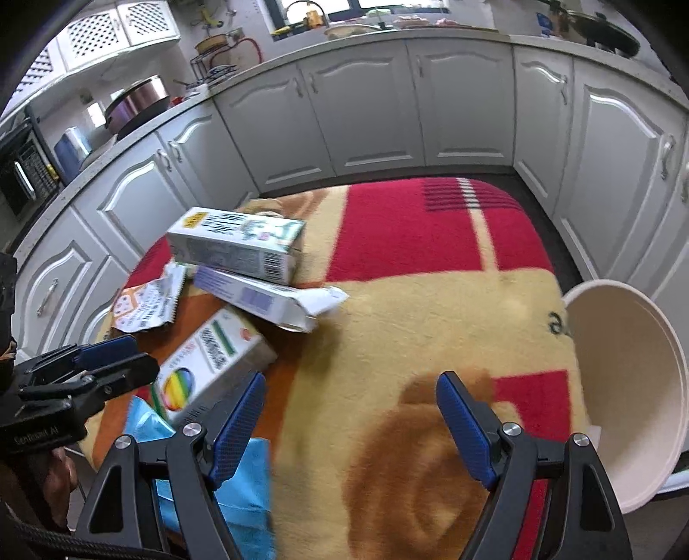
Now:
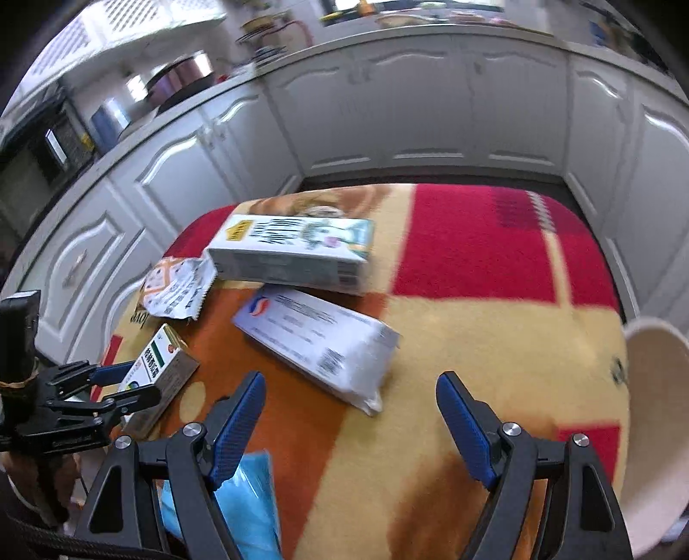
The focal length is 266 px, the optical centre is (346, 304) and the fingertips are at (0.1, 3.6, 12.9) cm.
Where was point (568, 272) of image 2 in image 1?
[494, 242]
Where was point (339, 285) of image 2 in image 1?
[265, 274]
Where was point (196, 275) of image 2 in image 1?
[161, 291]
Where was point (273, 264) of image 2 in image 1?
[215, 251]
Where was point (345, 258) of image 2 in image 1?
[270, 249]
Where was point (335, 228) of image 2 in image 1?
[270, 225]
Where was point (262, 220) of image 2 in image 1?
[214, 213]
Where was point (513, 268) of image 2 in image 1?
[440, 245]
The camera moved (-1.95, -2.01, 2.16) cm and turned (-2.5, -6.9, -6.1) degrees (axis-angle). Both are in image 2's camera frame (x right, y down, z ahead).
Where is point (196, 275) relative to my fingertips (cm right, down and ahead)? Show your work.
Match in image 1: (161, 291)
Lens distortion: too large to triangulate
Depth by eye ≈ 25.0 cm
Right of the camera ≈ -16.1 cm
Down from the camera ≈ -3.2 cm
From the fingertips = (right, down, depth) - fingertips = (-16.1, -3.2, 25.0) - (0.1, 3.6, 12.9) = (-16.2, -6.8, 12.1) cm
Is that point where the fingertips would close? no
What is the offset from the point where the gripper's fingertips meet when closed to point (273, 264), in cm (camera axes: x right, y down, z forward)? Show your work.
Match in image 1: (215, 251)
Lens distortion: too large to triangulate
Depth by eye ≈ 17.7 cm
Right of the camera ≈ -5.1 cm
Down from the camera ≈ -2.8 cm
From the fingertips = (right, down, depth) - fingertips = (-5.1, -2.8, 17.7) - (0.1, 3.6, 12.9) = (-5.2, -6.4, 4.8) cm
Is that point where the fingertips would close? no
